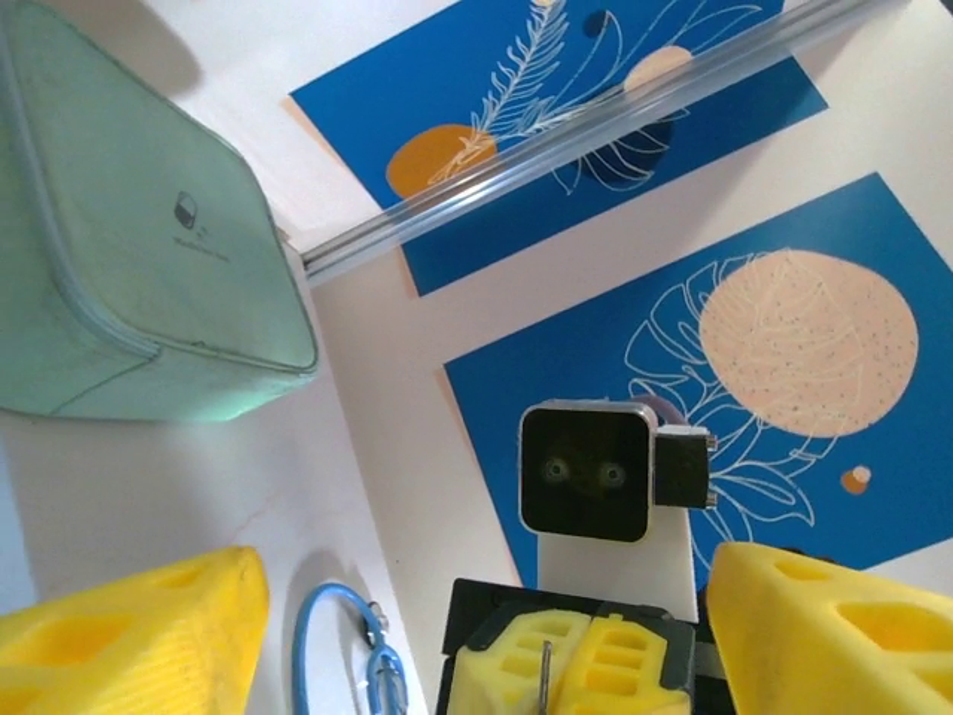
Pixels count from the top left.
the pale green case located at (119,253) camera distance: 31.9 centimetres
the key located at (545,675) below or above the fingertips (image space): below
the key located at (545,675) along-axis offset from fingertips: 1.0 centimetres
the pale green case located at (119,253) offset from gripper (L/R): left: 20.0 centimetres
